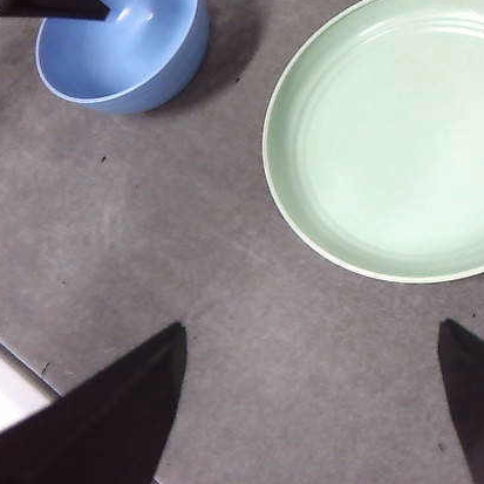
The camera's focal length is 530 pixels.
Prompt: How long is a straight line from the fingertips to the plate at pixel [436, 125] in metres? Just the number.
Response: 0.246

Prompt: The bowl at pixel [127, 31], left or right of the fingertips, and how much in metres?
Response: left 0.151

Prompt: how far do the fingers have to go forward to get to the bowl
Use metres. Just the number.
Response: 0.359

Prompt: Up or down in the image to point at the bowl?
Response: up

